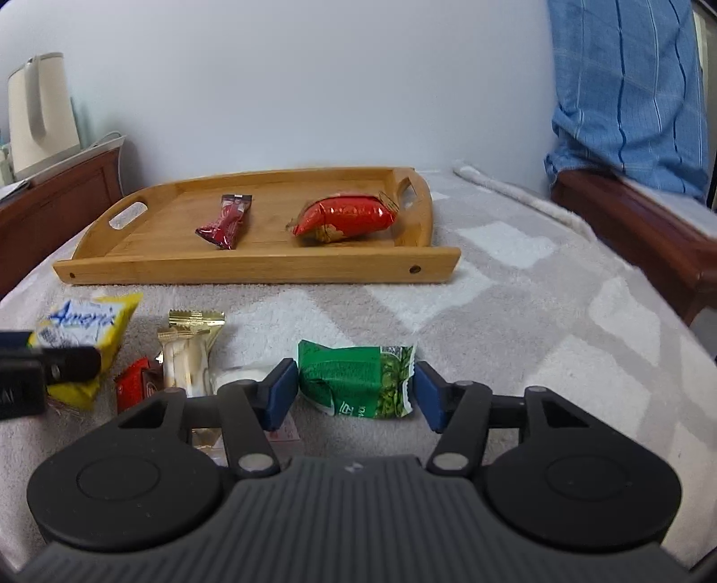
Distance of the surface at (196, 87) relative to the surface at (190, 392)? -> About 678 mm
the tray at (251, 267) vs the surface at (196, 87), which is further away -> The surface at (196, 87)
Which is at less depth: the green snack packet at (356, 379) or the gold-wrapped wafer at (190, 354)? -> The green snack packet
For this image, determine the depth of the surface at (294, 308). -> About 222 mm
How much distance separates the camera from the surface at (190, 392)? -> About 145 mm
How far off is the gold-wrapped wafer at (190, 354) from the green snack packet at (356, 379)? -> About 91 mm
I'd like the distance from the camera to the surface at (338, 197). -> About 266 mm
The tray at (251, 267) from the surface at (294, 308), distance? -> About 46 mm
